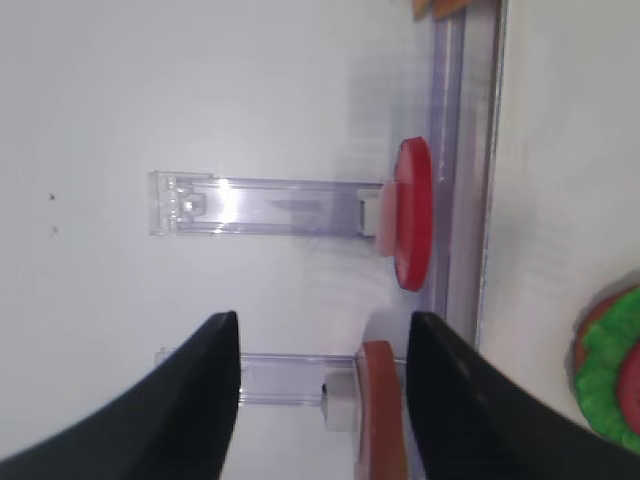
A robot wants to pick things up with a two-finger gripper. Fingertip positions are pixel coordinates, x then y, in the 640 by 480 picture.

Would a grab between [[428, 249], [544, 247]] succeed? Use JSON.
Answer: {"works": false, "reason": "finger_hits_object"}

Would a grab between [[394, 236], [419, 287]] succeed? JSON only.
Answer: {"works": false, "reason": "finger_hits_object"}

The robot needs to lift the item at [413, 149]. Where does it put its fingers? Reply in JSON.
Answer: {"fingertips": [[352, 216], [467, 221]]}

